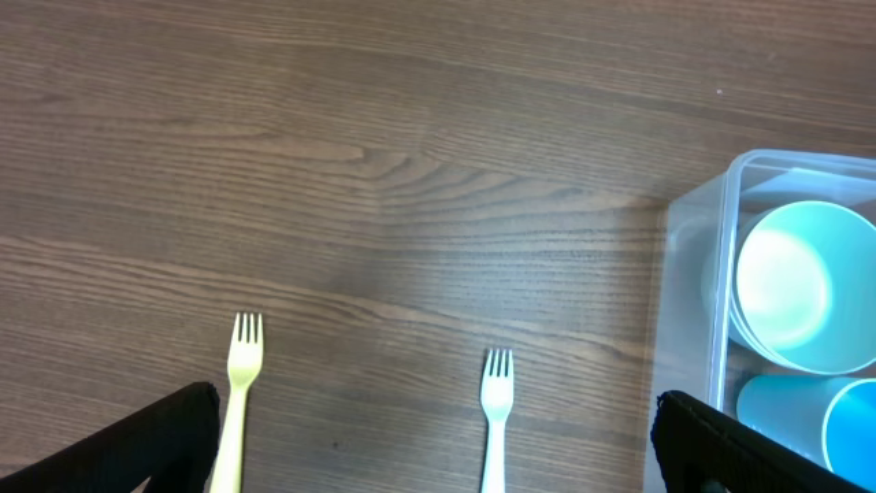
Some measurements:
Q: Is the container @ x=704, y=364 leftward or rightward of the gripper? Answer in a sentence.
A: The container @ x=704, y=364 lies to the gripper's right.
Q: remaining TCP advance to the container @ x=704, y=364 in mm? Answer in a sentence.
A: Only counting the approach direction, the container @ x=704, y=364 is forward of the fingertip plane by 148 mm.
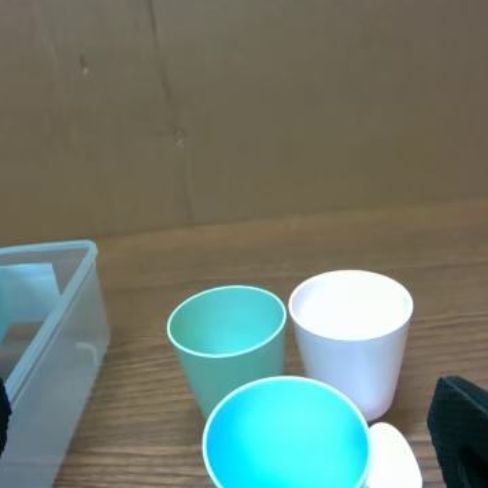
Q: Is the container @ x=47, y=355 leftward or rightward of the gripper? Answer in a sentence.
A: The container @ x=47, y=355 lies to the gripper's left.
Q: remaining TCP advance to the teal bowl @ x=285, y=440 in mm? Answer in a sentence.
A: Only counting the approach direction, the teal bowl @ x=285, y=440 is forward of the fingertip plane by 103 mm.
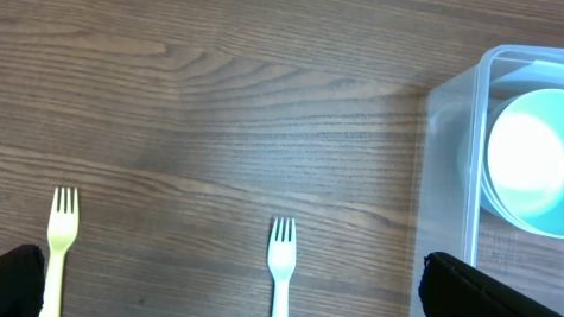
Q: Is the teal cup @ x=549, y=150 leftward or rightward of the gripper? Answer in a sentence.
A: The teal cup @ x=549, y=150 lies to the gripper's right.
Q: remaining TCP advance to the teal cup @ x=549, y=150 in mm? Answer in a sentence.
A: Only counting the approach direction, the teal cup @ x=549, y=150 is forward of the fingertip plane by 236 mm.
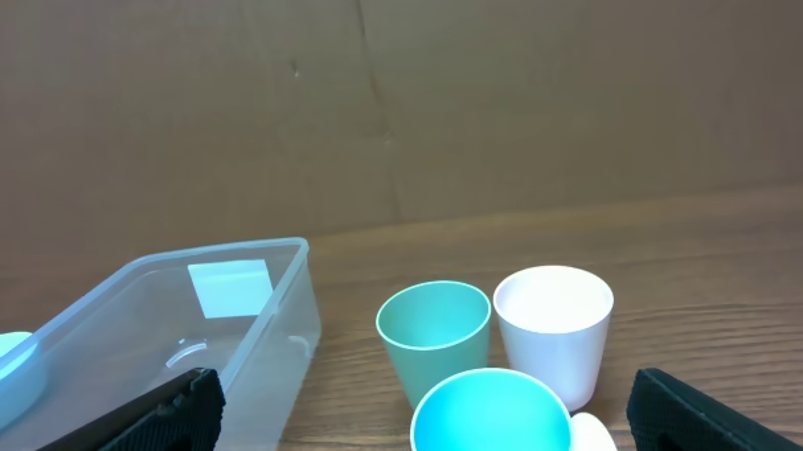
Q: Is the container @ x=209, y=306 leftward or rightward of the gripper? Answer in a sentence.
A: The container @ x=209, y=306 lies to the gripper's left.
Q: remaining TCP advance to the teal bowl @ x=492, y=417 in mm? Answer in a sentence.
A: Only counting the approach direction, the teal bowl @ x=492, y=417 is forward of the fingertip plane by 105 mm.
